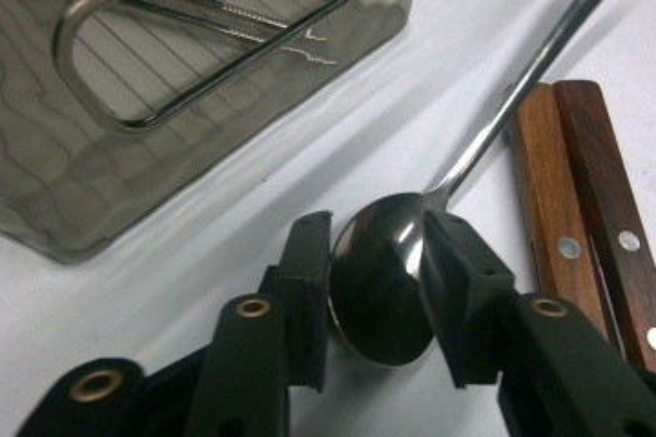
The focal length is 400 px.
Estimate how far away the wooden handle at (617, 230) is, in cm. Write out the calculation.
Real size ≈ 1.4 cm
Endpoints: (594, 238), (641, 223)
Size in the image = √((641 − 594)² + (238 − 223)²) = 49 px
Depth = focal length × real size ÷ size in the image = 400 × 1.4 ÷ 49 = 11.4 cm
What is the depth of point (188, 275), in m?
0.114
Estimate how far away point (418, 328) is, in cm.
8.9
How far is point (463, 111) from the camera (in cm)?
14.2
